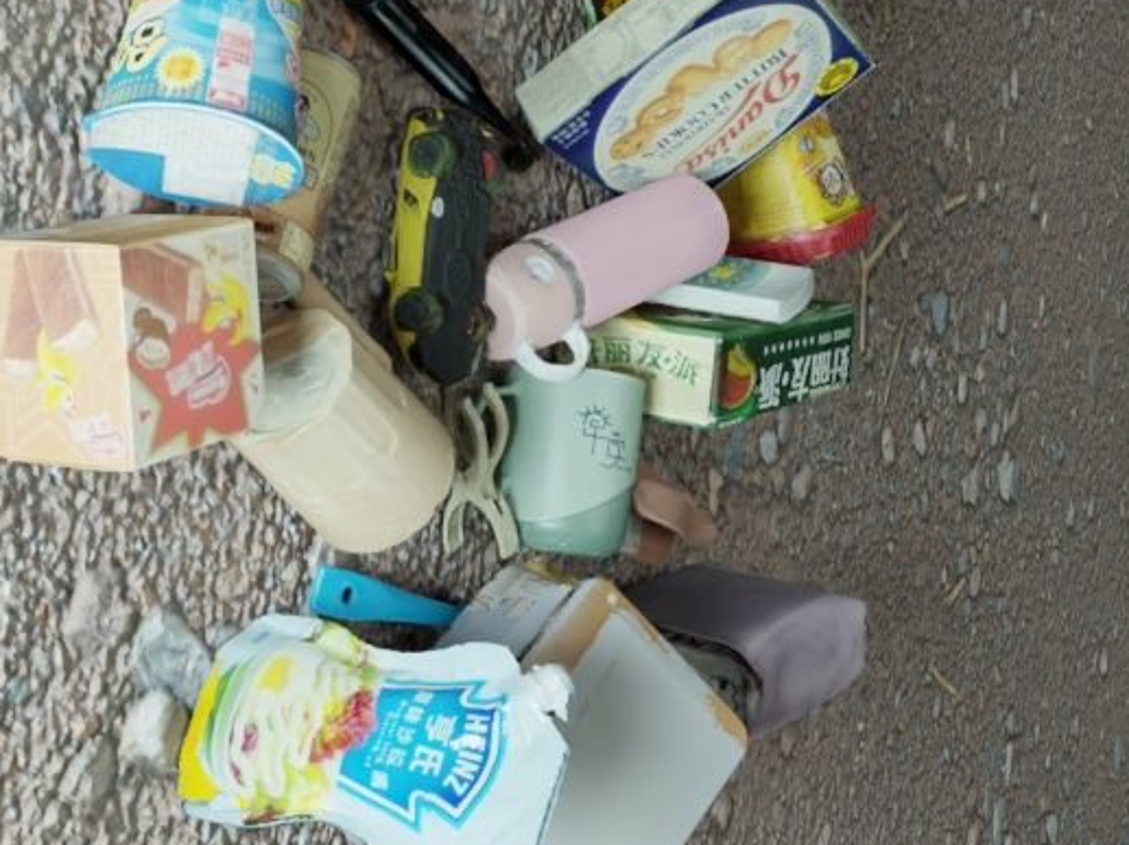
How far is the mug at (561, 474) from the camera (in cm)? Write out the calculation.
Edges: (587, 367), (587, 557)
Real size across the line of sight ≈ 11.3 cm
Apparent size = 557 - 367 = 190 px
Focal length ≈ 2000 px
Depth = focal length · real size / apparent size = 2000 · 11.3 / 190 = 118.9 cm
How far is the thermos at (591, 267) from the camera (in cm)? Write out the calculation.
Edges: (489, 317), (723, 205)
Real size across the line of sight ≈ 15.5 cm
Apparent size = √((723 - 489)² + (317 - 205)²) = 259 px
Depth = focal length · real size / apparent size = 2000 · 15.5 / 259 = 119.7 cm
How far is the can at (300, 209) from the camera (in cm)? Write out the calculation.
Edges: (332, 52), (261, 302)
Real size across the line of sight ≈ 12.4 cm
Apparent size = √((332 - 261)² + (302 - 52)²) = 260 px
Depth = focal length · real size / apparent size = 2000 · 12.4 / 260 = 95.4 cm
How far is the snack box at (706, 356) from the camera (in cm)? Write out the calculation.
Edges: (591, 364), (853, 358)
Real size across the line of sight ≈ 17.4 cm
Apparent size = √((853 - 591)² + (364 - 358)²) = 262 px
Depth = focal length · real size / apparent size = 2000 · 17.4 / 262 = 132.8 cm
